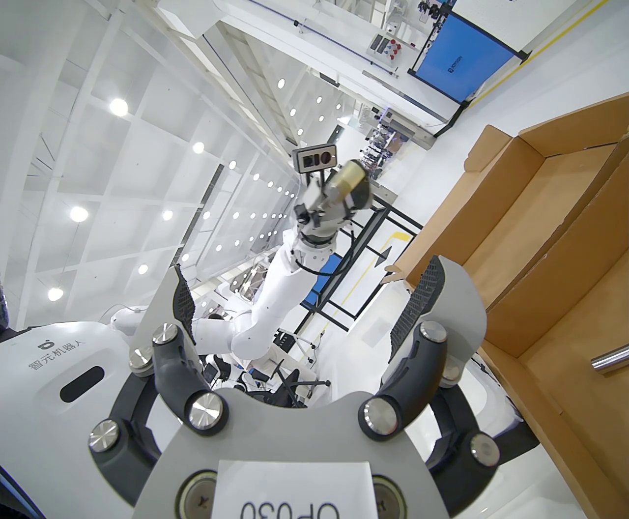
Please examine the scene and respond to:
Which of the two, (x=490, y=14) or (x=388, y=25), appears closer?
(x=490, y=14)

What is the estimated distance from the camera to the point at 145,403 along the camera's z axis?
0.233 feet

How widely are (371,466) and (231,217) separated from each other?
548.7cm

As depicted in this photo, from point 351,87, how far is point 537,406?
3.608 m

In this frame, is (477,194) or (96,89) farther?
(96,89)

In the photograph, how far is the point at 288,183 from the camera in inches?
227.70

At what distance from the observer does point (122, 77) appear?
93.54 inches

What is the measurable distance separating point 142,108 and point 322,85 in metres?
3.347

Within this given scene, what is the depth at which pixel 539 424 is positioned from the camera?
0.508ft

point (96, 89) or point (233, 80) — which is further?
point (233, 80)

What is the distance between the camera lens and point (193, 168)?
12.570 feet

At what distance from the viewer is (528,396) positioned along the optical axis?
186mm

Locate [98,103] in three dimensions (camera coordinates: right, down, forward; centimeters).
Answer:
(-231.0, -145.3, 231.0)

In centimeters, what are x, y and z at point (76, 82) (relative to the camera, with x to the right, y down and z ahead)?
(-229.2, -150.5, 201.6)

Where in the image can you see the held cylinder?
[345,181]

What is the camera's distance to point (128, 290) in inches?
155.04

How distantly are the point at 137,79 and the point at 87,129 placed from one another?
0.783 meters

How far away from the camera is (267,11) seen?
243.4cm
